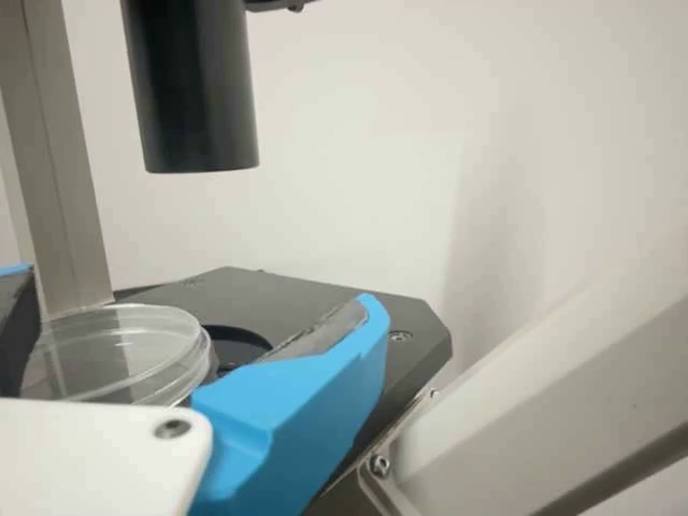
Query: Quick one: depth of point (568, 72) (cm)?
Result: 30.0 cm.
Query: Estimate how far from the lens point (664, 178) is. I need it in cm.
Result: 28.9 cm.
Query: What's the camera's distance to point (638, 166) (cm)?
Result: 29.4 cm.
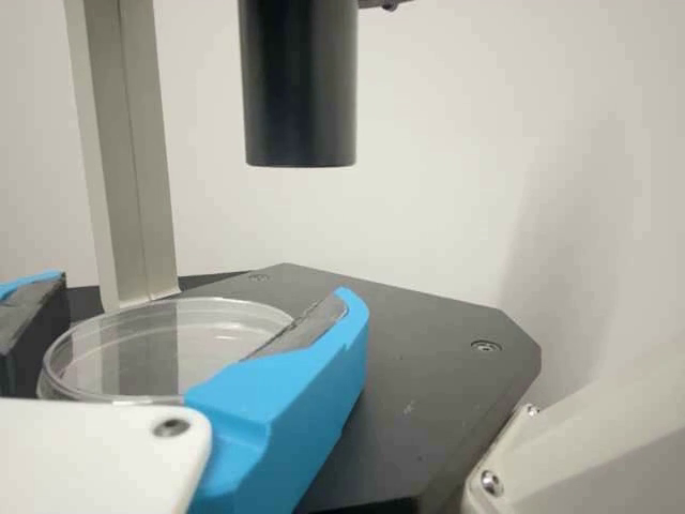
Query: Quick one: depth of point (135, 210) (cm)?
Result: 25.5 cm.
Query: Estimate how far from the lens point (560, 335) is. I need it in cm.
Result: 43.5 cm.
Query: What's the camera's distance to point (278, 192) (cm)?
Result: 63.2 cm.
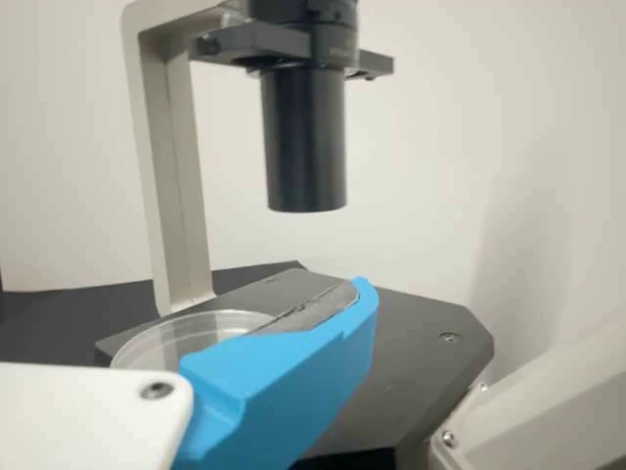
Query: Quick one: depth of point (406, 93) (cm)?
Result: 43.3 cm.
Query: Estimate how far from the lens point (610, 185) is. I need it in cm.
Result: 32.0 cm.
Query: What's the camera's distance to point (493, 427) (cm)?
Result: 17.9 cm.
